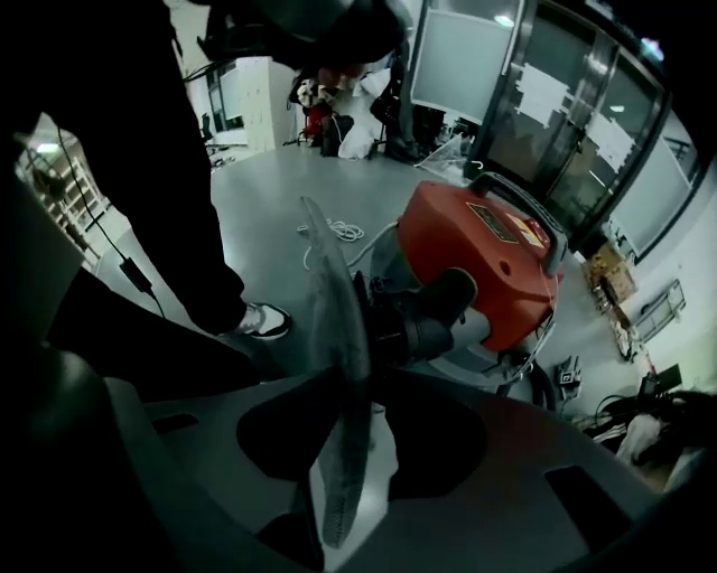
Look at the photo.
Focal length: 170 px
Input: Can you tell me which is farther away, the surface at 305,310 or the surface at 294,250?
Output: the surface at 294,250
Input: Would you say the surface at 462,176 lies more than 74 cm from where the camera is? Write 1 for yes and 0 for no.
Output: 1
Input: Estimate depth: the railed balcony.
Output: There isn't a railed balcony in this view.
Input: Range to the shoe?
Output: 46.3 cm
